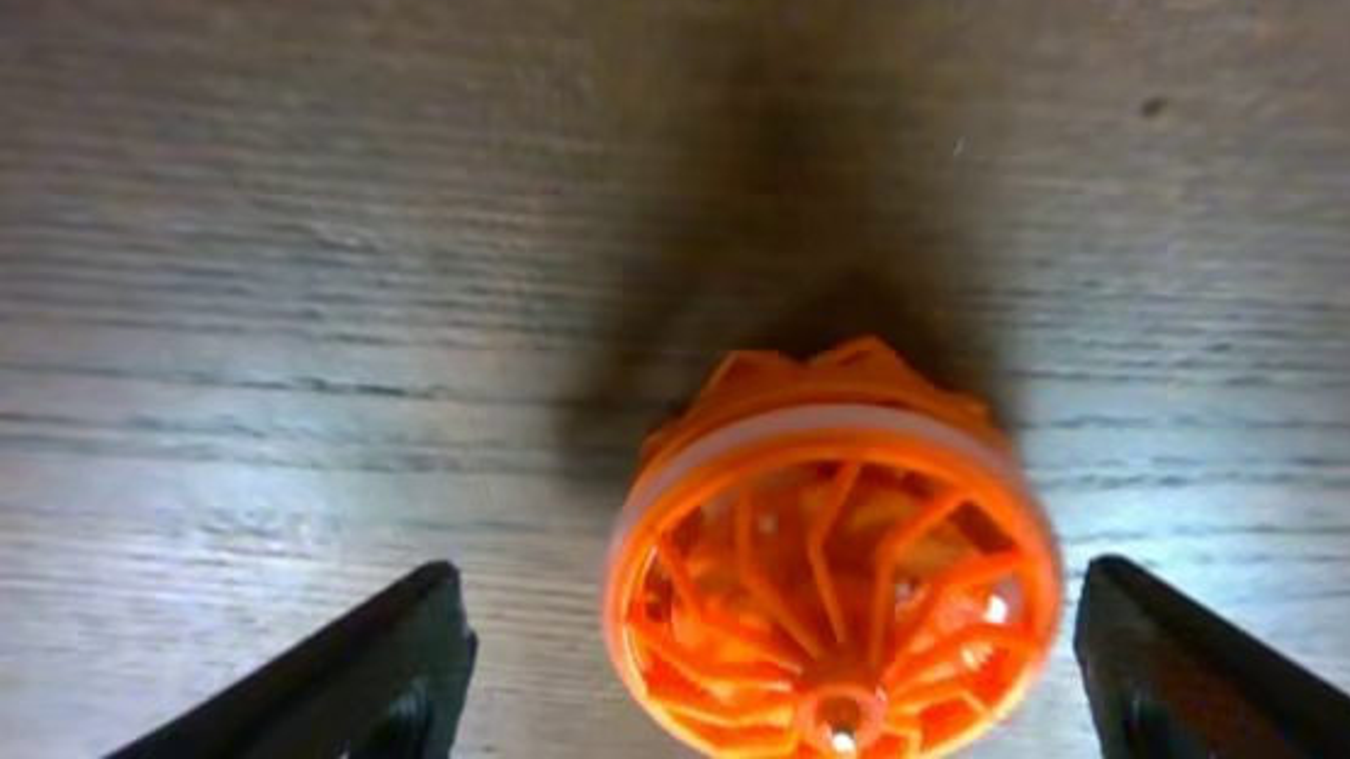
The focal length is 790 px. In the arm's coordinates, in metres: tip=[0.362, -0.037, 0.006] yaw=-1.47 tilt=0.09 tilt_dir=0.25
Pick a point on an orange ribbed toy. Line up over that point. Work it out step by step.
Orange ribbed toy: at (835, 575)
Spot straight below the gripper: (774, 602)
Gap right in the image ≈ 0.006 m
Gap up in the image ≈ 0.012 m
Image right, in the arm's axes = (cos(yaw), sin(yaw)) = (cos(-1.47), sin(-1.47)) = (0.101, -0.995)
Image up, in the arm's axes = (-sin(yaw), cos(yaw)) = (0.995, 0.101)
Move = gap right * image right + gap up * image up = 0.006 * (0.101, -0.995) + 0.012 * (0.995, 0.101) = (0.013, -0.005) m
New position = tip + move = (0.362, -0.037) + (0.013, -0.005) = (0.375, -0.042) m
Length of the move = sqrt(0.013^2 + (-0.005)^2) = 0.014 m
Lined up before moving (within 0.02 m)? 0.014 < 0.02, so yes
